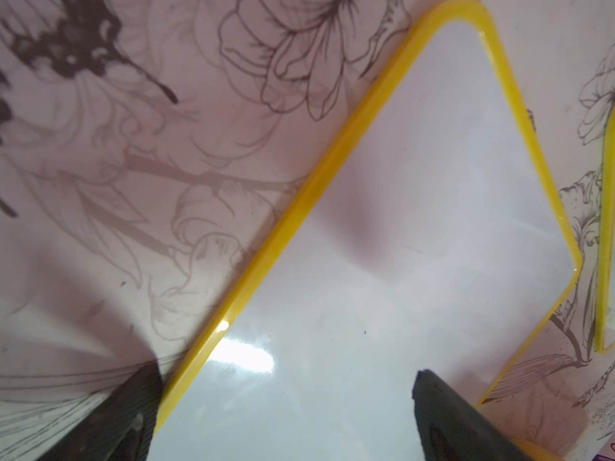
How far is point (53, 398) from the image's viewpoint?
0.079 meters

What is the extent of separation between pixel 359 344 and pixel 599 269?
0.230 metres

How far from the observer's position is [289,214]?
0.302ft

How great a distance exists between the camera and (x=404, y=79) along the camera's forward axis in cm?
9.3

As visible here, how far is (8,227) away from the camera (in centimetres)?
6.1

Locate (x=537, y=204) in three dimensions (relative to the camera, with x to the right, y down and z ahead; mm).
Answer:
(123, -13, 160)

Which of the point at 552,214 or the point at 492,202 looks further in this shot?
the point at 552,214

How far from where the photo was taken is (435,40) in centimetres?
9.3

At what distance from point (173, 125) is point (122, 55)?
0.054ft

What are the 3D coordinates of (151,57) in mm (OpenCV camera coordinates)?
(-36, -37, 62)

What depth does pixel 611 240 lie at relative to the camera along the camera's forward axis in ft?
0.712

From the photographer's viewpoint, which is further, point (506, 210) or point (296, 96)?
point (506, 210)

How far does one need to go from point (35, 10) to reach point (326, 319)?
0.118 m

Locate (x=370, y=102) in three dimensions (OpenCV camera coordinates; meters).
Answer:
(0.020, -0.038, 0.091)

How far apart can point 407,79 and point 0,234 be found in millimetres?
119

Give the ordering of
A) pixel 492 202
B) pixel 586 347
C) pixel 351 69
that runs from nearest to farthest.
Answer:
pixel 351 69, pixel 492 202, pixel 586 347

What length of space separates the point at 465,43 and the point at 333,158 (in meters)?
0.060

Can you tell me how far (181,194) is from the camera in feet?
0.247

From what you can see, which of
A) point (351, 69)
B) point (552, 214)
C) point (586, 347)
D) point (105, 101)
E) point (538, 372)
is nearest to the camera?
point (105, 101)

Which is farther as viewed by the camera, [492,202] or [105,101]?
[492,202]

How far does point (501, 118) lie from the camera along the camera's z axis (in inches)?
4.76

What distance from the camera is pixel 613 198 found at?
0.190m

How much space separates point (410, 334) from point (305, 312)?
2.71 inches
